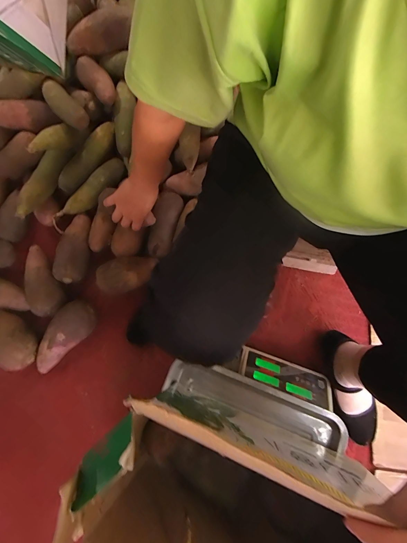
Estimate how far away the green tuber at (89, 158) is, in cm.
68.6
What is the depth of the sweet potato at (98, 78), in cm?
65.7
